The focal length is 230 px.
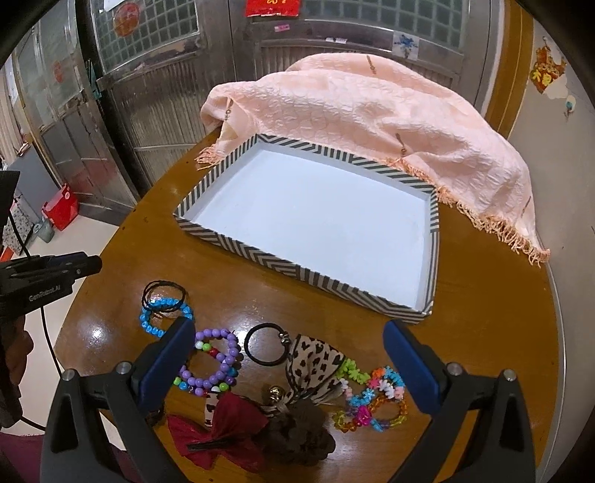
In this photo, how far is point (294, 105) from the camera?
0.364 m

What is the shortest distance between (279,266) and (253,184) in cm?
16.9

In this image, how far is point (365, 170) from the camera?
0.346 metres

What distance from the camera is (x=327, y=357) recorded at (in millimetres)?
182

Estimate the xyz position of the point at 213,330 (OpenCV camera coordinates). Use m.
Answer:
(-0.076, 0.079, 0.217)

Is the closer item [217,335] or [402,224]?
[217,335]

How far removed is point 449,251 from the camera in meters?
0.277

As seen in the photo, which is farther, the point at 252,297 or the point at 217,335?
the point at 252,297

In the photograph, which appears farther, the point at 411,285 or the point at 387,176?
the point at 387,176

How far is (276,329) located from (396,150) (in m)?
0.397

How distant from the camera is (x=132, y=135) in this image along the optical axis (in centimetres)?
90.5

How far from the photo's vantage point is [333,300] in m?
0.244

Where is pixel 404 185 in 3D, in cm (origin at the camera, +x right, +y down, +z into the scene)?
(19.3, -11.4, 32.9)

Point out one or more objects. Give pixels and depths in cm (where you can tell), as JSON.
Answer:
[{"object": "leopard-print fabric scrunchie", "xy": [316, 362], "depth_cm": 18.3}, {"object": "multicoloured plastic bracelet", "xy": [372, 399]}, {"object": "purple bead bracelet", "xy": [218, 362]}, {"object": "dark red bow clip", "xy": [219, 427], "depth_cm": 13.7}, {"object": "wrinkled peach fringed cloth", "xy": [372, 112], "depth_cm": 35.6}]

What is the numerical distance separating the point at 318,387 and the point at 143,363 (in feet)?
0.530

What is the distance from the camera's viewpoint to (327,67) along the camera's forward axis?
459 millimetres

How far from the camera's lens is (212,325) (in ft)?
0.753

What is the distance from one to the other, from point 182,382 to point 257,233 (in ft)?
0.665
